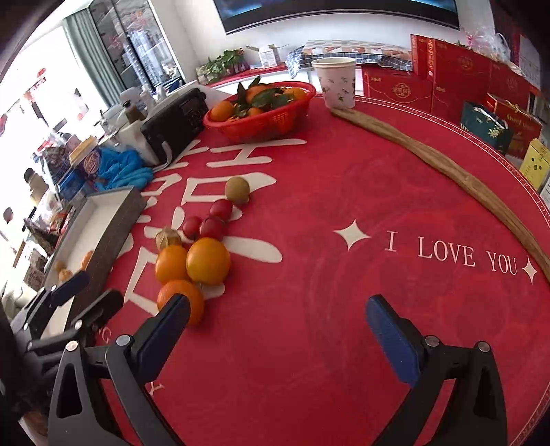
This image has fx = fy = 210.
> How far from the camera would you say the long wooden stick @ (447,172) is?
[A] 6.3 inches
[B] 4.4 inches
[A] 6.3 inches
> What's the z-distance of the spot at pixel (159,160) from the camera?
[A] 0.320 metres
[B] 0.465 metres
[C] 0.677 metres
[A] 0.320 metres
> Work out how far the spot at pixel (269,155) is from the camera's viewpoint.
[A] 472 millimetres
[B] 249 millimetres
[B] 249 millimetres
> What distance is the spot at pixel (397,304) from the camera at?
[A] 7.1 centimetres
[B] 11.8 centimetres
[B] 11.8 centimetres
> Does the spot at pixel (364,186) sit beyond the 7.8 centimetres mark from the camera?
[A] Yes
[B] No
[A] Yes
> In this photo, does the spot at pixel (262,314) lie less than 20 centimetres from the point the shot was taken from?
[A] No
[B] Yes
[B] Yes
